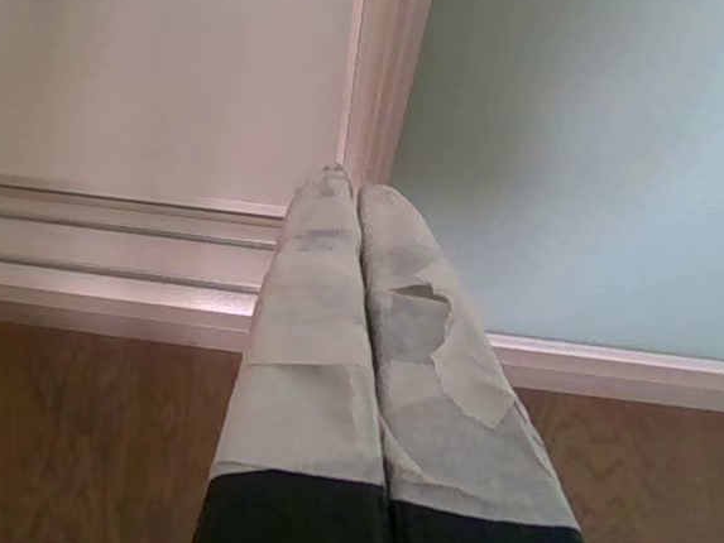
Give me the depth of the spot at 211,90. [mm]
roughly 724 millimeters
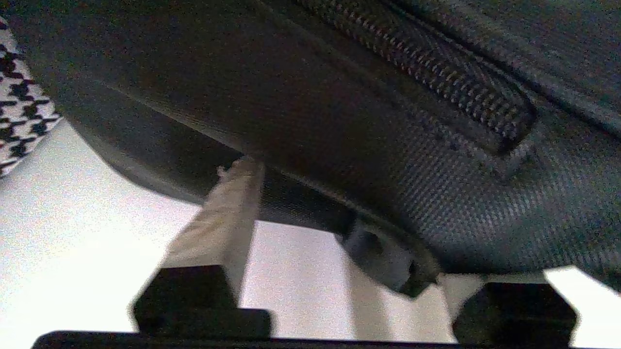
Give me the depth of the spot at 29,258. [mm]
roughly 199 millimeters
